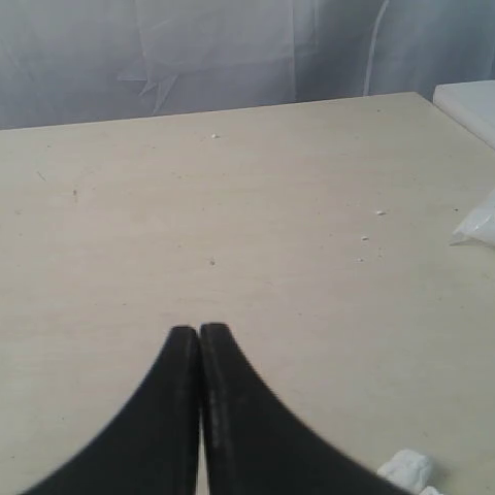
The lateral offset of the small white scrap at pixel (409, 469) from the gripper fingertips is 106 mm to the right.
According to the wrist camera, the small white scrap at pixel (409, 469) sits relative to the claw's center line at 128 mm down.
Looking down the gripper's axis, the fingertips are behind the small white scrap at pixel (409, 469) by 94 mm.
